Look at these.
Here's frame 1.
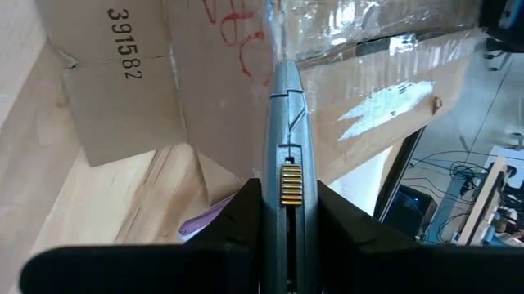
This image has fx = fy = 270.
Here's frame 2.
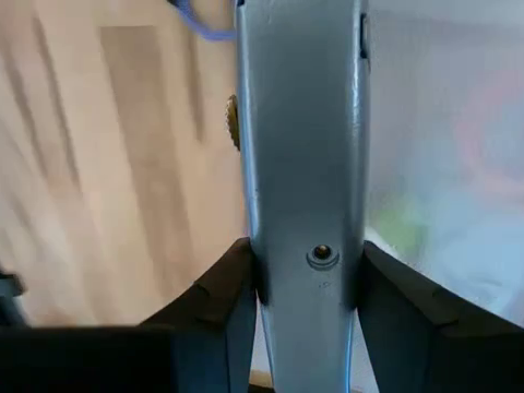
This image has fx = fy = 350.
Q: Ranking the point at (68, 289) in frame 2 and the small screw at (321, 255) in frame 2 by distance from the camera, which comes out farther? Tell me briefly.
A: the point at (68, 289) in frame 2
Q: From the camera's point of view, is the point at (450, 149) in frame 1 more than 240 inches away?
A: No.
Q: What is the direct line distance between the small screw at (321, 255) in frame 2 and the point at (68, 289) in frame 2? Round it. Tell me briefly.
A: About 15 inches, straight-line.
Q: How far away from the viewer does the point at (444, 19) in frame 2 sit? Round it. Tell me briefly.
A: The depth is 7 inches.
